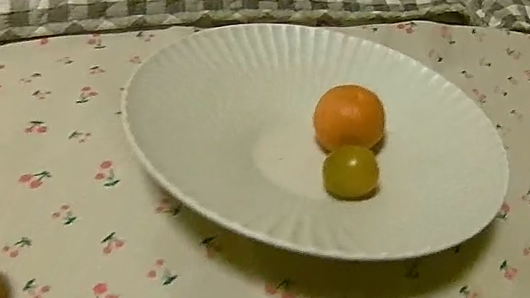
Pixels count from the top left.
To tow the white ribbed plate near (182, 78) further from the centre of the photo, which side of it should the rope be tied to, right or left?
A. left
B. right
A
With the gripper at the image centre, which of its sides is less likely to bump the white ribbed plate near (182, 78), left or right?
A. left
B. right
B
